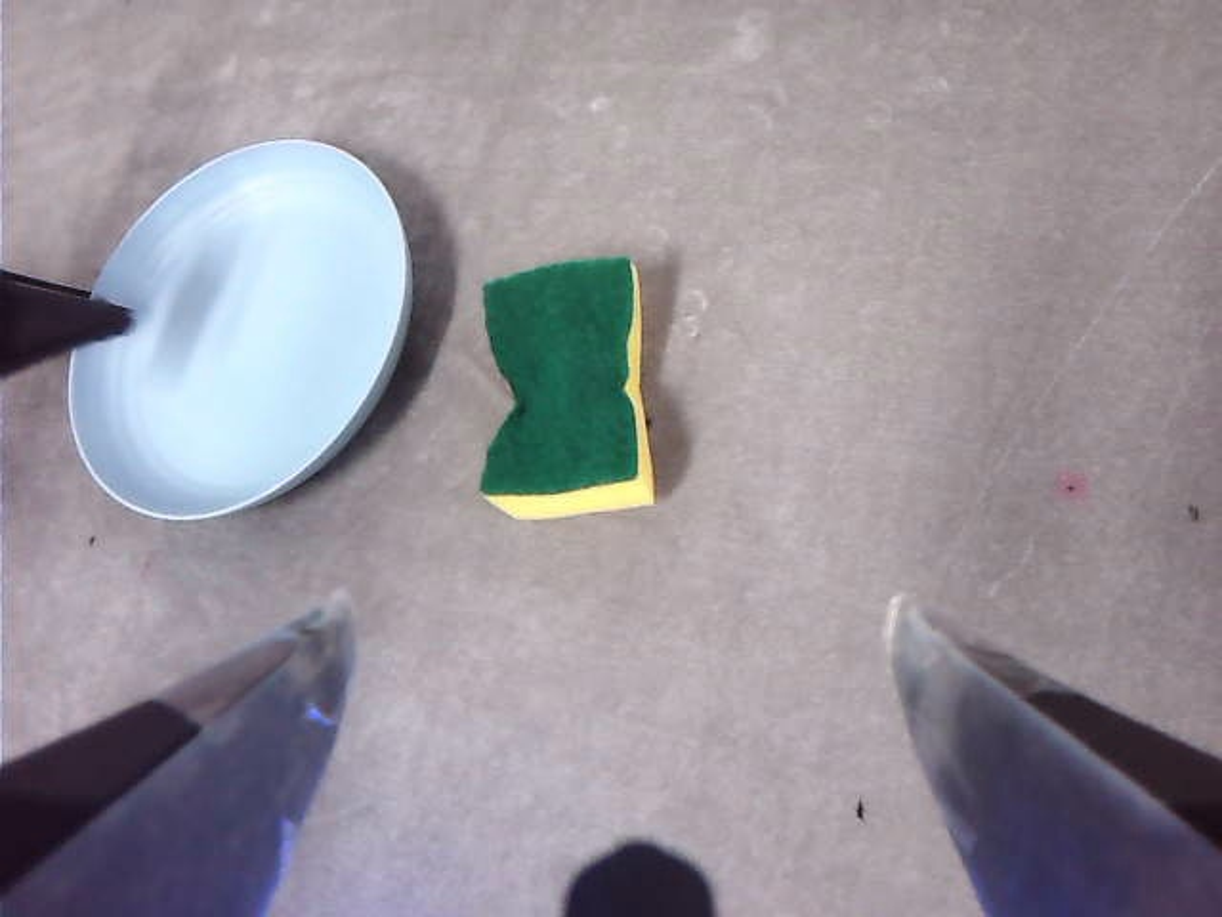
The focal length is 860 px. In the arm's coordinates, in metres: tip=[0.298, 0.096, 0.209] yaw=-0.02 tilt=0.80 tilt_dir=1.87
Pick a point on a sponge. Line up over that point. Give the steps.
Sponge: pixel (569, 447)
Going straight down, the gripper lands at: (787, 727)
Offset right in the image ≈ -0.073 m
Offset up in the image ≈ 0.102 m
Image right, in the arm's axes = (cos(yaw), sin(yaw)) = (cos(-0.02), sin(-0.02)) = (1.000, -0.020)
Image up, in the arm's axes = (-sin(yaw), cos(yaw)) = (0.020, 1.000)
Move = offset right × image right + offset up × image up = -0.073 × (1.000, -0.020) + 0.102 × (0.020, 1.000) = (-0.071, 0.103) m
New position = tip + move = (0.298, 0.096) + (-0.071, 0.103) = (0.227, 0.199) m
Length of the move = √((-0.071)² + 0.103²) = 0.125 m
Lined up to begin with (within 0.02 m)? 0.125 ≥ 0.02, so no
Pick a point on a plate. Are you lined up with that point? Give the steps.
Plate: pixel (264, 272)
Going straight down, the gripper lands at: (787, 727)
Offset right in the image ≈ -0.255 m
Offset up in the image ≈ 0.228 m
Image right, in the arm's axes = (cos(yaw), sin(yaw)) = (cos(-0.02), sin(-0.02)) = (1.000, -0.020)
Image up, in the arm's axes = (-sin(yaw), cos(yaw)) = (0.020, 1.000)
Move = offset right × image right + offset up × image up = -0.255 × (1.000, -0.020) + 0.228 × (0.020, 1.000) = (-0.250, 0.233) m
New position = tip + move = (0.298, 0.096) + (-0.250, 0.233) = (0.048, 0.329) m
Length of the move = √((-0.250)² + 0.233²) = 0.342 m
Lined up (within 0.02 m)? 0.342 ≥ 0.02, so no
